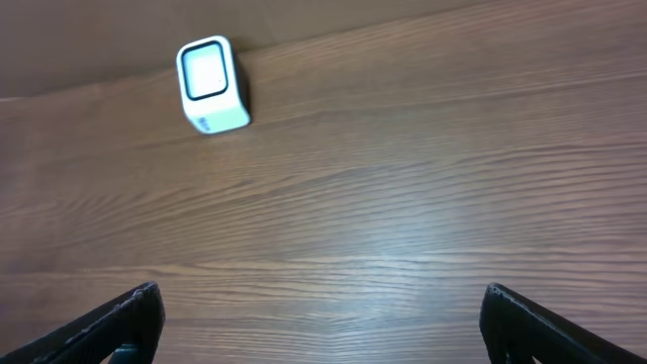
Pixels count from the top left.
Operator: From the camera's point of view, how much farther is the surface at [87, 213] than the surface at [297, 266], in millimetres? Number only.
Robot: 119
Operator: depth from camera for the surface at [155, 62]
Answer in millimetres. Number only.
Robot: 628
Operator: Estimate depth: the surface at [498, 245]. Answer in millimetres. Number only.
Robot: 383
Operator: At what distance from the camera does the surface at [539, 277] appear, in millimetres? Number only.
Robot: 362
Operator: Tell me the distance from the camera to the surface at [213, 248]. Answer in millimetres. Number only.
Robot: 472
